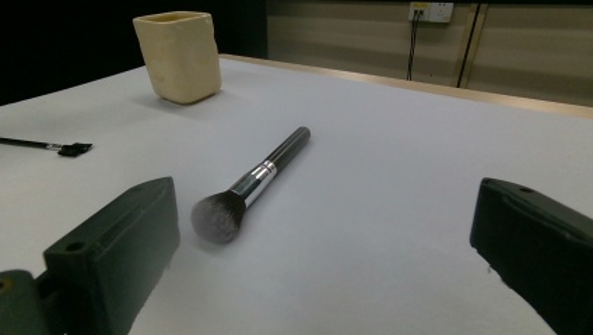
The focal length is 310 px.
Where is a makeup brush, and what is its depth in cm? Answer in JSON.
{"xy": [217, 212], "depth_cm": 20.4}
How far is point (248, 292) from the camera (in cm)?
18.0
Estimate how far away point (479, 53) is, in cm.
129.4
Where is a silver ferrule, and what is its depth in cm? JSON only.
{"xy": [248, 187], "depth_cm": 23.8}
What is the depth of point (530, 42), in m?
1.184
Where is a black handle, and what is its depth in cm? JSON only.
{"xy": [280, 157], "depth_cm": 27.7}
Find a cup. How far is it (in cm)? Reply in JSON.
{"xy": [174, 32], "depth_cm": 37.0}
